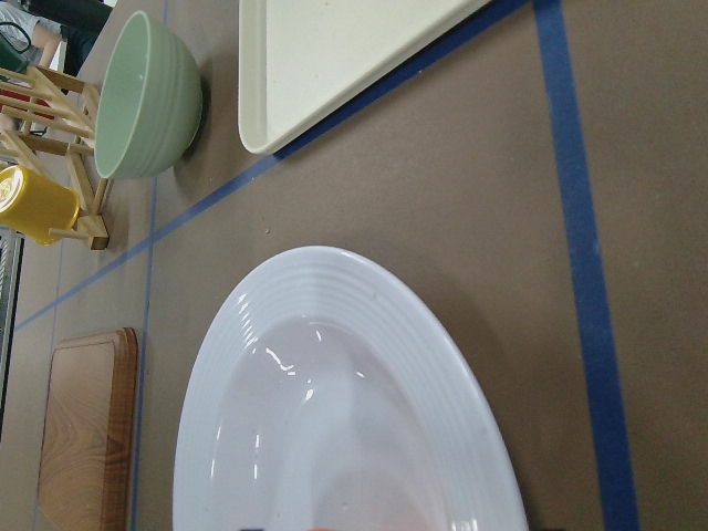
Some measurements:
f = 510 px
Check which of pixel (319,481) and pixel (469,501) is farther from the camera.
pixel (319,481)
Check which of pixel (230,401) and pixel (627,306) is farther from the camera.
pixel (230,401)
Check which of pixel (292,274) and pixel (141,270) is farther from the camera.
pixel (141,270)
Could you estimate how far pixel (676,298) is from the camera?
14.0 cm
